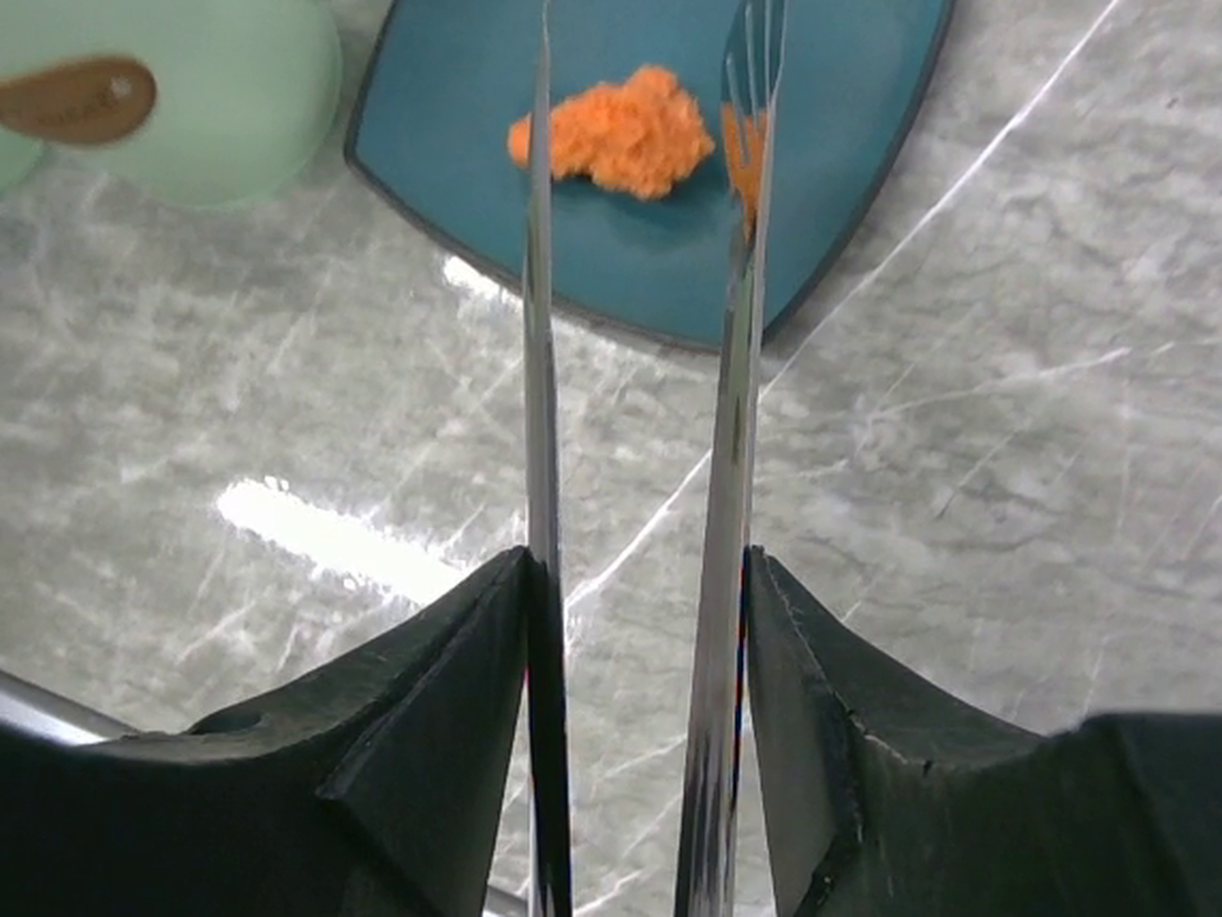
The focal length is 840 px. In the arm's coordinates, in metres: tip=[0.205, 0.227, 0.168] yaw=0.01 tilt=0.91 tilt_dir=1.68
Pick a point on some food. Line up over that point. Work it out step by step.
Food: pixel (618, 131)
Where the gripper would land: (709, 534)
Gap right in the image ≈ -0.028 m
Gap up in the image ≈ 0.134 m
Image right, in the arm's axes = (cos(yaw), sin(yaw)) = (cos(0.01), sin(0.01)) = (1.000, 0.010)
Image up, in the arm's axes = (-sin(yaw), cos(yaw)) = (-0.010, 1.000)
Move = gap right · image right + gap up · image up = -0.028 · (1.000, 0.010) + 0.134 · (-0.010, 1.000) = (-0.029, 0.134) m
Goal = tip + move = (0.205, 0.227) + (-0.029, 0.134) = (0.176, 0.361) m
Distance to move = √((-0.029)² + 0.134²) = 0.137 m
Lined up before the move (within 0.02 m)? 0.137 ≥ 0.02, so no
